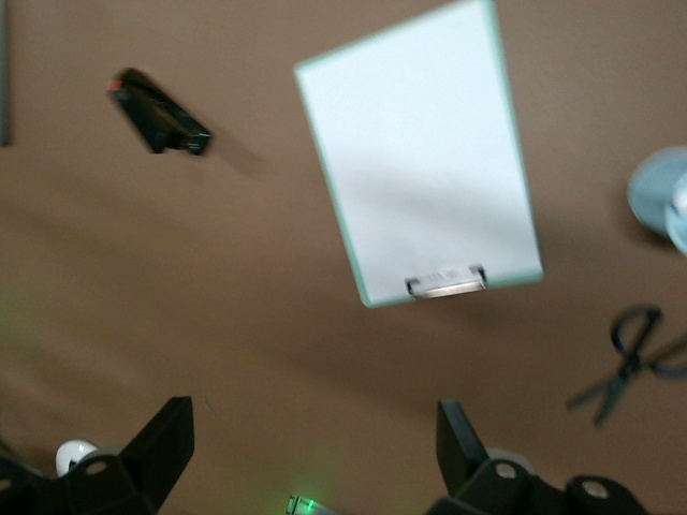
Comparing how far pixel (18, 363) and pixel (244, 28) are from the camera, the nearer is pixel (244, 28).
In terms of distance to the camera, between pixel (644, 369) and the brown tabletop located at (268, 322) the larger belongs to the brown tabletop located at (268, 322).
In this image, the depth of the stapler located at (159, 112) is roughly 51.3 cm.
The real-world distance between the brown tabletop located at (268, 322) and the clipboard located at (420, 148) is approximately 32.1 cm.
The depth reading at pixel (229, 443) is 69.4 cm.
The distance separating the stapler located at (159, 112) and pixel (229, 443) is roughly 52.6 cm.
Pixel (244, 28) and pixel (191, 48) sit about 7.8 cm from each other.
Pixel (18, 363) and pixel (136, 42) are 64.5 cm apart.
